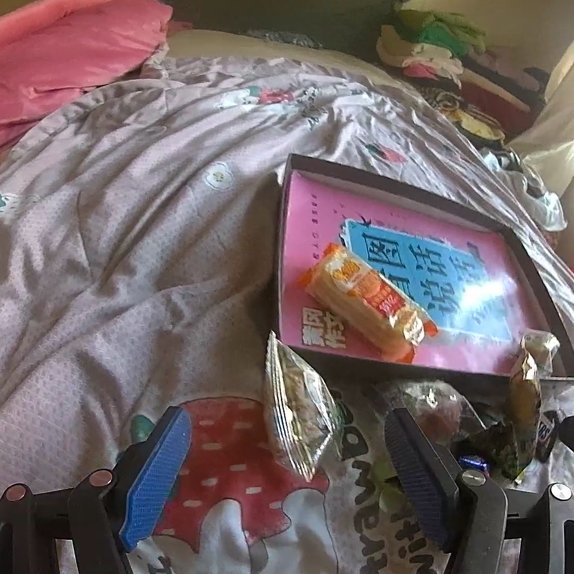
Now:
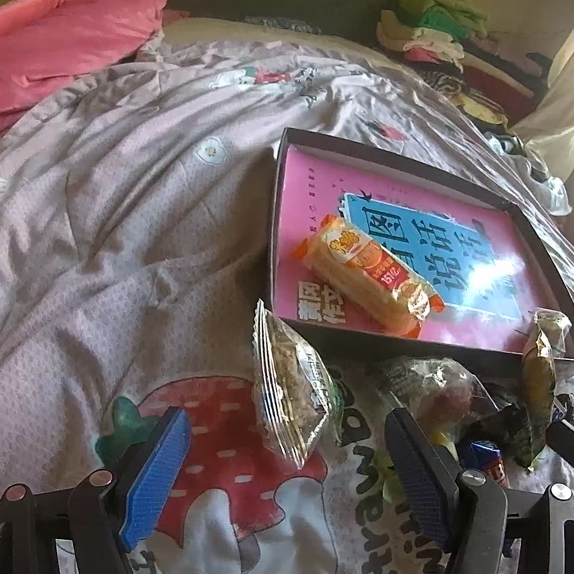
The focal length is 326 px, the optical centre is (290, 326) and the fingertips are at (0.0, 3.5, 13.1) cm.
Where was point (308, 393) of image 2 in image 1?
[314, 414]
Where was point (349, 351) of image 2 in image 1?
[349, 375]
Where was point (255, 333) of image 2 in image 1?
[267, 362]
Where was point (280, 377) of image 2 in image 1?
[290, 401]
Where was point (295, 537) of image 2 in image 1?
[299, 543]
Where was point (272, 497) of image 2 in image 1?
[279, 507]
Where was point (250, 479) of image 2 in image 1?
[259, 490]
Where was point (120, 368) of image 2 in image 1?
[137, 387]
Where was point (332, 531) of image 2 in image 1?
[333, 537]
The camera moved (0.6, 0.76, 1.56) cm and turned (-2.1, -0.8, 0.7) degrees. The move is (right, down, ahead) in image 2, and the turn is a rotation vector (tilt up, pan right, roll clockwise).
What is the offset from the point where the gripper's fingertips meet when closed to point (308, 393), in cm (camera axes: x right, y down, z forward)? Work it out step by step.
Same point in image 1: (314, 414)
Lens distortion: too large to triangulate
Depth ≈ 12.4 cm
Right of the camera = (x - centre x) × depth / focal length = (308 - 290) × 12.4 / 326 = 0.7 cm
Down from the camera = (y - centre y) × depth / focal length = (393 - 326) × 12.4 / 326 = 2.5 cm
Offset = (right, down, depth) - fingertips = (0.7, 2.5, 12.4) - (0.0, 3.5, 13.1) = (0.7, -1.0, -0.7) cm
Between the fingers? maybe
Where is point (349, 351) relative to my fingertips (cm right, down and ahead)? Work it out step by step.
Same point in image 1: (349, 375)
Lens distortion: small
With the camera's turn undone = (349, 375) rotated by (2.1, 0.8, -0.7) degrees = (354, 362)
Disparity in y = 362 - 351 = 11 px
Pixels from centre = 362 - 326 = 36 px
Depth = (focal length × move down - pixels from centre × move ahead) / disparity = (326 × 0.76 - 36 × 1.56) / 11 = (247.76 - 56.16) / 11 = 191.6 / 11 = 17.4 cm
Right of the camera = (x - centre x) × depth / focal length = (349 - 290) × 17.4 / 326 = 3.1 cm
Down from the camera = (y - centre y) × depth / focal length = (351 - 326) × 17.4 / 326 = 1.3 cm
Offset = (right, down, depth) - fingertips = (3.1, 1.3, 17.4) - (0.0, 3.5, 13.1) = (3.1, -2.2, 4.3) cm
Between the fingers? no
